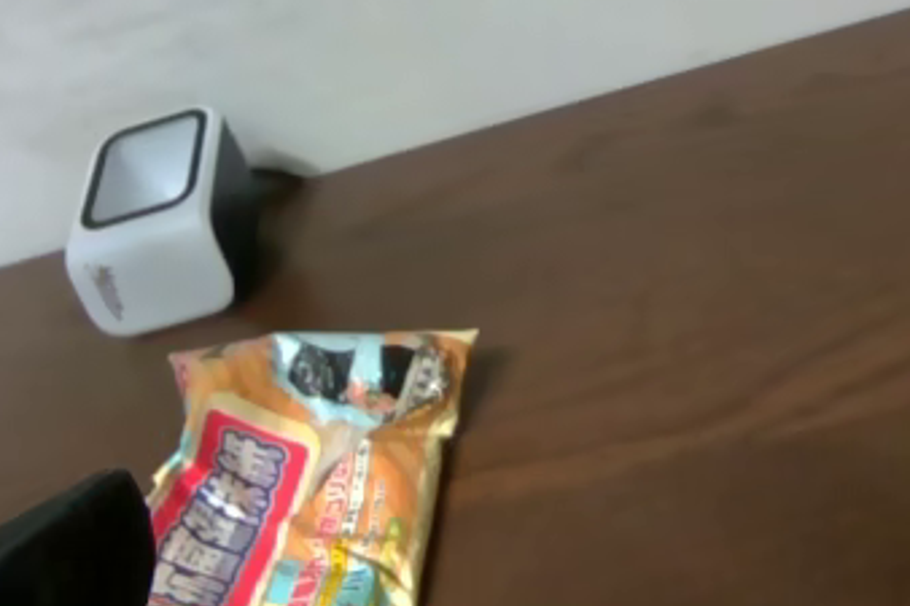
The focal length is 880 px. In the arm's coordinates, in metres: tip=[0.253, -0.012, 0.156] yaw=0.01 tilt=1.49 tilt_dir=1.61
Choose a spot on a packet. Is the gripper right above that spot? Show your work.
Packet: at (297, 523)
Spot straight below the gripper: below the image
Offset right in the image ≈ -0.135 m
Offset up in the image ≈ 0.140 m
Image right, in the arm's axes = (cos(yaw), sin(yaw)) = (cos(0.01), sin(0.01)) = (1.000, 0.010)
Image up, in the arm's axes = (-sin(yaw), cos(yaw)) = (-0.010, 1.000)
Move = offset right · image right + offset up · image up = -0.135 · (1.000, 0.010) + 0.140 · (-0.010, 1.000) = (-0.136, 0.139) m
New position = tip + move = (0.253, -0.012) + (-0.136, 0.139) = (0.117, 0.127) m
Distance to move = √((-0.136)² + 0.139²) = 0.194 m
Lined up (within 0.02 m)? 0.194 ≥ 0.02, so no
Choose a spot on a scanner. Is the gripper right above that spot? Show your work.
Scanner: at (154, 222)
Spot straight below the gripper: below the image
Offset right in the image ≈ -0.263 m
Offset up in the image ≈ 0.341 m
Image right, in the arm's axes = (cos(yaw), sin(yaw)) = (cos(0.01), sin(0.01)) = (1.000, 0.010)
Image up, in the arm's axes = (-sin(yaw), cos(yaw)) = (-0.010, 1.000)
Move = offset right · image right + offset up · image up = -0.263 · (1.000, 0.010) + 0.341 · (-0.010, 1.000) = (-0.266, 0.338) m
New position = tip + move = (0.253, -0.012) + (-0.266, 0.338) = (-0.013, 0.326) m
Distance to move = √((-0.266)² + 0.338²) = 0.430 m
Lined up (within 0.02 m)? 0.430 ≥ 0.02, so no
